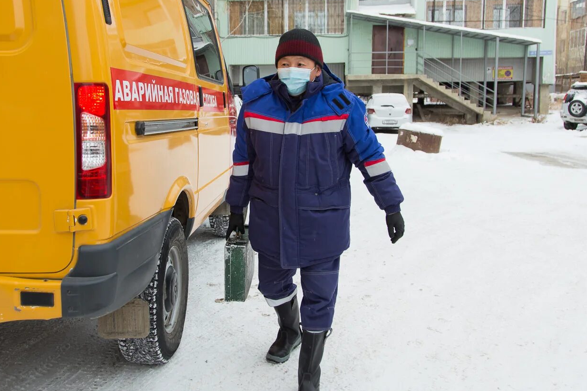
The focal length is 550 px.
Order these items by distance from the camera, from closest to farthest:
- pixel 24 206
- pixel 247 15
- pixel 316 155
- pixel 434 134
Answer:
pixel 24 206
pixel 316 155
pixel 434 134
pixel 247 15

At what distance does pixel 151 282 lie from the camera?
2730 mm

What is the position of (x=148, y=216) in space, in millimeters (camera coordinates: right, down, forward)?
(-681, 101, 2549)

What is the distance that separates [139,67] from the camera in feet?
7.99

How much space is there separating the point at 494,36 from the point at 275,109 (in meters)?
23.4

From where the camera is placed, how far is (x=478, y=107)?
23.9 m

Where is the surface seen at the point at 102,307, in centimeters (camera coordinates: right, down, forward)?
(-76, 45, 216)

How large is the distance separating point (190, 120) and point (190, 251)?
7.01 ft

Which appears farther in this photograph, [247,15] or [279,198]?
[247,15]

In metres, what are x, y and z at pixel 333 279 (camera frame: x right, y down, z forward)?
(0.19, 0.41, 2.76)

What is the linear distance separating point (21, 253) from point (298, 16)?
2307 cm

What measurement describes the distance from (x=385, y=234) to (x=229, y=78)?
91.1 inches

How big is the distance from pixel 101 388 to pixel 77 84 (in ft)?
5.32

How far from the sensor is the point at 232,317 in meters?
3.73

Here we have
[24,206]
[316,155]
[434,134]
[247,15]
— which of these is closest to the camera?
[24,206]

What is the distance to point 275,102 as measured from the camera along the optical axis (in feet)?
8.85

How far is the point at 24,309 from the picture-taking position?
2116mm

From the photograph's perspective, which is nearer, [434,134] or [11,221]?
[11,221]

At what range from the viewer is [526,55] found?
24.2m

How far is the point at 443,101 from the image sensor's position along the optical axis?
78.6 feet

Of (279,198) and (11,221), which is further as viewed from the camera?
(279,198)

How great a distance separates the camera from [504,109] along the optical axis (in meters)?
26.1

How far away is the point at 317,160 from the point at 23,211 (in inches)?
51.4
